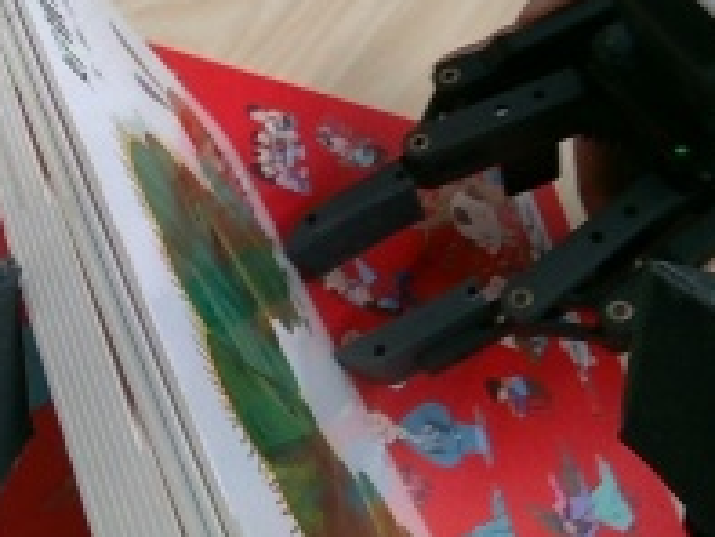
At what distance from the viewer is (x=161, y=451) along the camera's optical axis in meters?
0.09

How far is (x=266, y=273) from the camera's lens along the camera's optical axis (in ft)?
0.60

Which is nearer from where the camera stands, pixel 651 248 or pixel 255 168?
pixel 651 248

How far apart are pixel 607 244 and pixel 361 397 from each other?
0.08 m

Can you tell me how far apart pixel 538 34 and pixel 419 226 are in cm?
7.8

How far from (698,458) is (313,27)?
27.7cm

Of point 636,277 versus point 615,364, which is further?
point 615,364

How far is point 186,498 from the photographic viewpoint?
0.09 metres

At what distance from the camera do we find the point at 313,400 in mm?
161

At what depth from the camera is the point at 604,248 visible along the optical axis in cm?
19.7

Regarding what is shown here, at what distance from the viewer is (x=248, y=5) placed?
318mm

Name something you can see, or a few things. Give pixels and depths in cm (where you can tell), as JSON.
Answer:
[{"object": "red book", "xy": [506, 415], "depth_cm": 24.6}, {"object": "caterpillar book", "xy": [215, 361]}]

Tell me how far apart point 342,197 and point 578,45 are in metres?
0.08

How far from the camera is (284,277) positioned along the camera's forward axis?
7.91 inches

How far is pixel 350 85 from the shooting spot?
322 millimetres

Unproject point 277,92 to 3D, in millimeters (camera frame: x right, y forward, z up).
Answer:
(-29, 278, 63)

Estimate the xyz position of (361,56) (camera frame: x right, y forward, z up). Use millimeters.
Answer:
(1, 338, 91)
